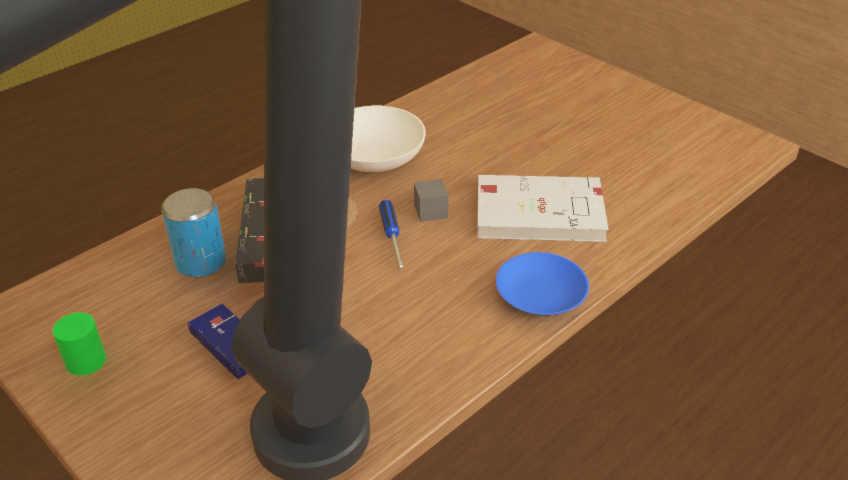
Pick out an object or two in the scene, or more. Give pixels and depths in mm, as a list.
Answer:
- box (251,234): 1306 mm
- bowl (384,138): 1557 mm

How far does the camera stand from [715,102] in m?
3.402

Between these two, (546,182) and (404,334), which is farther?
(546,182)

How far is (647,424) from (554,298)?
1.156 metres

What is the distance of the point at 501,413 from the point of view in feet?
7.536

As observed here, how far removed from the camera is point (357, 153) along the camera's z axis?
1525 mm

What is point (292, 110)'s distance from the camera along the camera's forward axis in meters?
0.776

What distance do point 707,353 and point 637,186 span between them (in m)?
1.158

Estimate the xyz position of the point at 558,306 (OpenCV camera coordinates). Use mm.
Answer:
(185, 91, 1233)

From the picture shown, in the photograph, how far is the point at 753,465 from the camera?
2169 mm

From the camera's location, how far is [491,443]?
2.224 meters

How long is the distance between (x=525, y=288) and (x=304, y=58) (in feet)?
2.000

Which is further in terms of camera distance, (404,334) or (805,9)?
(805,9)

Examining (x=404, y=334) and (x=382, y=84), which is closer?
(x=404, y=334)

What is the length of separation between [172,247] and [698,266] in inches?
74.36

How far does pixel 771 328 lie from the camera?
2.526 metres

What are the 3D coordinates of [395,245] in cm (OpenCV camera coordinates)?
(-4.2, 0.8, 132.0)

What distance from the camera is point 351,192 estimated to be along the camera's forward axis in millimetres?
1446
